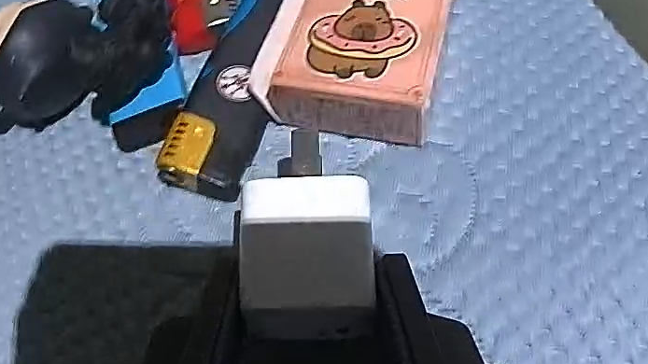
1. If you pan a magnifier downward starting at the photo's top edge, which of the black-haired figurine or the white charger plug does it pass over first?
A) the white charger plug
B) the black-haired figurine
B
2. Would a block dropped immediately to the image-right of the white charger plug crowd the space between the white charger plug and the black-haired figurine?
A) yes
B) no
B
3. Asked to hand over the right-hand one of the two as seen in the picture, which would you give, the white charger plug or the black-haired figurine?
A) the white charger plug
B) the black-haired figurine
A
